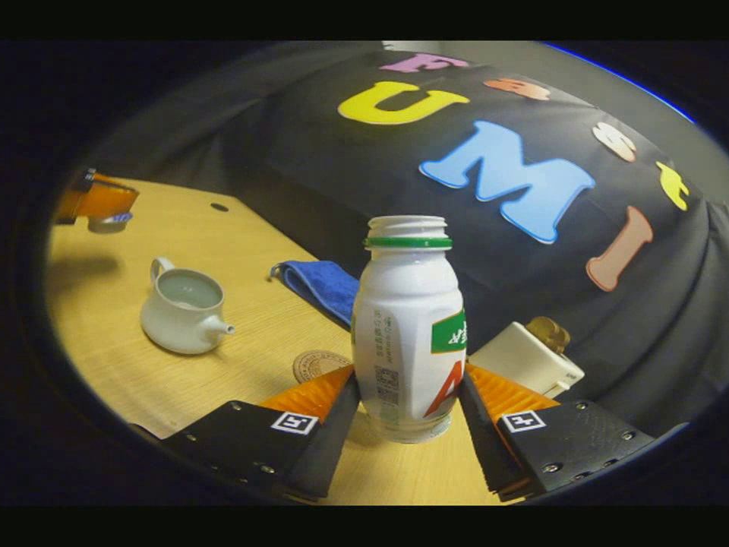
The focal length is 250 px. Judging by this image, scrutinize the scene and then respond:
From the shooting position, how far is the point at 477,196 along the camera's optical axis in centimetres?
48.5

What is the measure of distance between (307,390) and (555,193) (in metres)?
0.614

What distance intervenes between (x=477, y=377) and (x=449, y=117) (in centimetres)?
63.2

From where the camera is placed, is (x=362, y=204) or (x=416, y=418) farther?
(x=362, y=204)

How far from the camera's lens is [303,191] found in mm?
635

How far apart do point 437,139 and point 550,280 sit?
0.455 m

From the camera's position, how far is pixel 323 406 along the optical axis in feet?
0.297

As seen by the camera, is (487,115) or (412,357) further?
(487,115)

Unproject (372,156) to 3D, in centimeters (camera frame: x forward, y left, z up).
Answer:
(55.9, -1.0, 32.8)

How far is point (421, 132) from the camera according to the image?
1.654ft

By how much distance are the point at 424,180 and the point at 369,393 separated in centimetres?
53.0

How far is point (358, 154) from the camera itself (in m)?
0.570

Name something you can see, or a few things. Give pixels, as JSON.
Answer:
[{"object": "water bottle", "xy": [408, 327]}, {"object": "white box", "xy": [528, 357]}, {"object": "white teapot", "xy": [184, 311]}, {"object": "lid", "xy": [108, 222]}, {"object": "round coaster", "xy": [318, 363]}]

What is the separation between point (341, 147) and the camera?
58.0 cm

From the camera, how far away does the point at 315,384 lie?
0.113 metres

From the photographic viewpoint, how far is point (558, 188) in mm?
412

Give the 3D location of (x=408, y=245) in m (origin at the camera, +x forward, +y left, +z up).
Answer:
(0.097, -0.017, 0.013)

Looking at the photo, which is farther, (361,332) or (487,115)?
(487,115)
